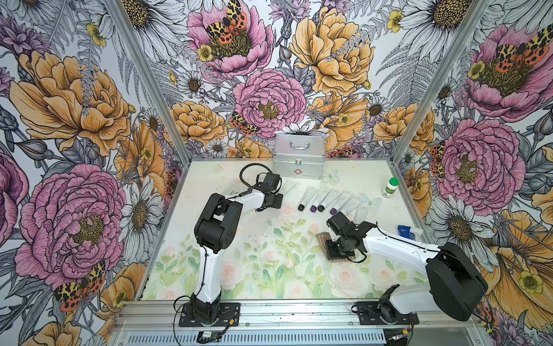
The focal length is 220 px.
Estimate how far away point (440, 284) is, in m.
0.435
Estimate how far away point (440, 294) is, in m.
0.448
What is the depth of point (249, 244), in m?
0.919
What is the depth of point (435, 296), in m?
0.463
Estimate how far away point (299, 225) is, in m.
0.982
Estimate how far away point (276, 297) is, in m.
0.793
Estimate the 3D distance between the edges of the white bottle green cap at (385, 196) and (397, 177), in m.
0.107
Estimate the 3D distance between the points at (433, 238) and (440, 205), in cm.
16.1
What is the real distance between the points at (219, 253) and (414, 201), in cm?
100.1
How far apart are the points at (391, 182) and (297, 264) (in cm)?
57.0
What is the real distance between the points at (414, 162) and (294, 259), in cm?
77.9
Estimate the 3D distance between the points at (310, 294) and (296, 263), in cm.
12.3
